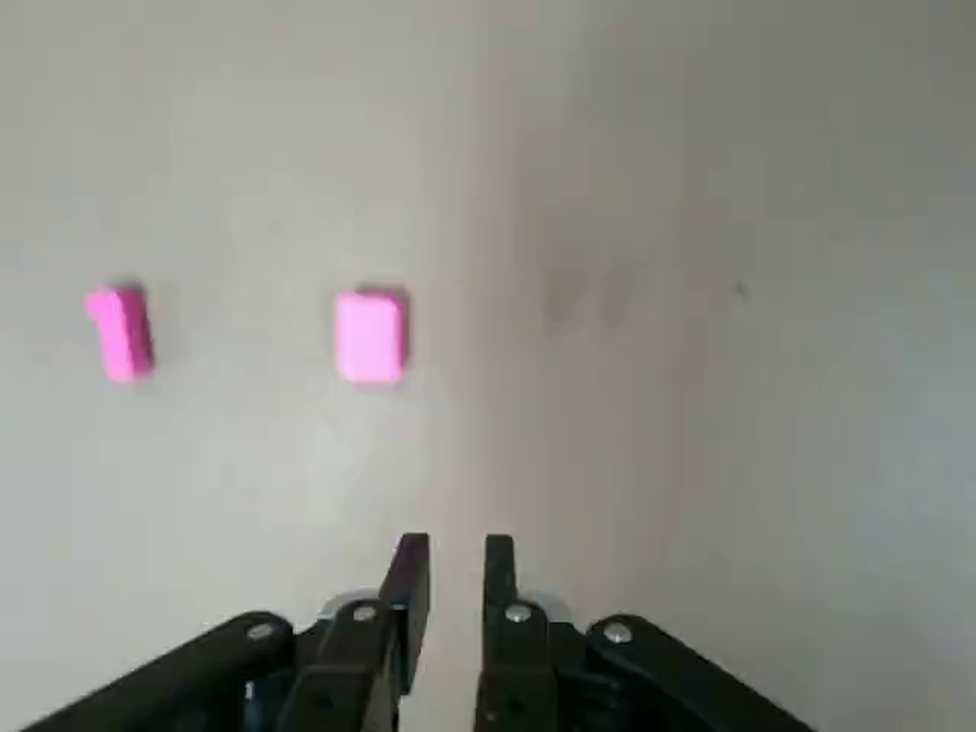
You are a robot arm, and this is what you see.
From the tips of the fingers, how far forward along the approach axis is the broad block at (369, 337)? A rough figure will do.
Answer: 0.09 m
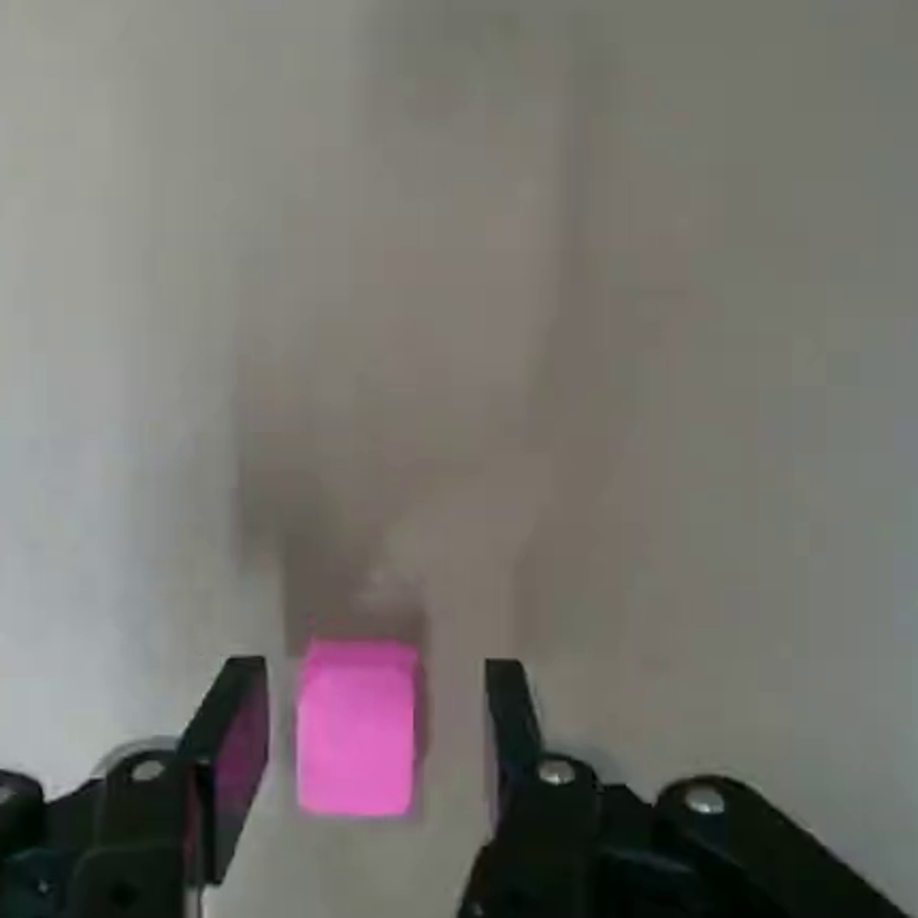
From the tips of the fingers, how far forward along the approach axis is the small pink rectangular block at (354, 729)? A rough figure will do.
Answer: 0.01 m
